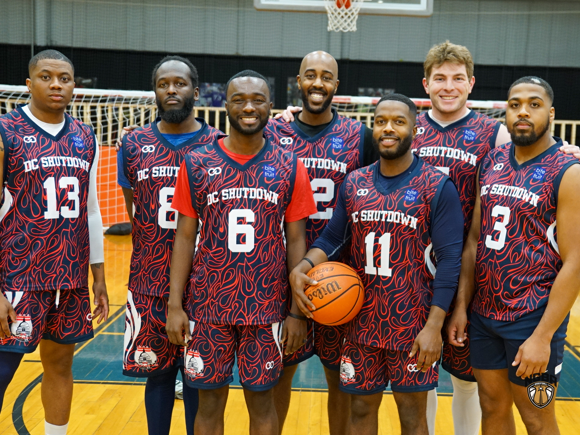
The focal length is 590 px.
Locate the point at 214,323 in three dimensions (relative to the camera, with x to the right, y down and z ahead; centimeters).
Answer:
(-31, 44, 243)

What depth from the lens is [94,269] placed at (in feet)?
9.77

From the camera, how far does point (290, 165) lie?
253cm

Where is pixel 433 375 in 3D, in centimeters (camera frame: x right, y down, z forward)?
(60, 66, 246)

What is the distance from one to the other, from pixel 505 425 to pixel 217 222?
151 cm

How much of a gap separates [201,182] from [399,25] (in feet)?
40.2

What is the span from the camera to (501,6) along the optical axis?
537 inches

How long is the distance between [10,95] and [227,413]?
924 cm

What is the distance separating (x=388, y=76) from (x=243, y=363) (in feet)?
39.4

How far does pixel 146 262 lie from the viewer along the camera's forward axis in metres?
2.73

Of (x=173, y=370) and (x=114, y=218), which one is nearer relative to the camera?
(x=173, y=370)

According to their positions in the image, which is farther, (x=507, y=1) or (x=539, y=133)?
(x=507, y=1)

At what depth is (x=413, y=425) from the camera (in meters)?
2.44

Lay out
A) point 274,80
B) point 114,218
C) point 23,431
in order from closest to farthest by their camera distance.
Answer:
point 23,431
point 114,218
point 274,80

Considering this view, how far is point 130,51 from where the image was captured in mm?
13617

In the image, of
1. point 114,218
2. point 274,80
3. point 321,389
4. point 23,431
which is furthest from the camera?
point 274,80

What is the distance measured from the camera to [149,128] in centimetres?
283

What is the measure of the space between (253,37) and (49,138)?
11727 mm

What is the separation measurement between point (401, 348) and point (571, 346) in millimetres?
3651

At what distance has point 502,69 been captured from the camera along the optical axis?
13.5 m

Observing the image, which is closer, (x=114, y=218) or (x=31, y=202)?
(x=31, y=202)

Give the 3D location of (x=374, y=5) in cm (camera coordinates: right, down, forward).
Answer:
(98, -246, 686)

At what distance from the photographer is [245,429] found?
3.55 metres
